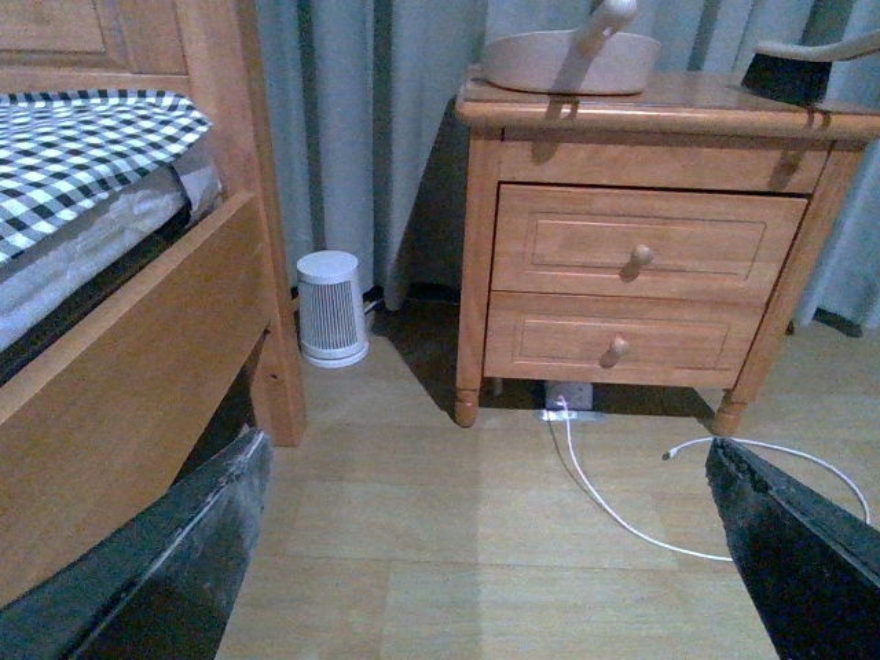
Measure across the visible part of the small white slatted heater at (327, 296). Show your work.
Physical size ≈ 21.1 cm
Endpoints: (322, 252), (337, 367)
Size in pixels = sqrt((337 - 322)^2 + (367 - 252)^2) = 116 px
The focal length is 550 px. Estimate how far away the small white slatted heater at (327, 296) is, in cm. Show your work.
Distance = focal length * physical size / size in pixels = 550 * 21.1 / 116 = 100.0 cm
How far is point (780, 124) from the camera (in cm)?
61.5
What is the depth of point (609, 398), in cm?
96.8
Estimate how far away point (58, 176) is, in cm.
38.1
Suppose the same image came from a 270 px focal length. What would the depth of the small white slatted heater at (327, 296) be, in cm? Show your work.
Distance = focal length * physical size / size in pixels = 270 * 21.1 / 116 = 49.1 cm
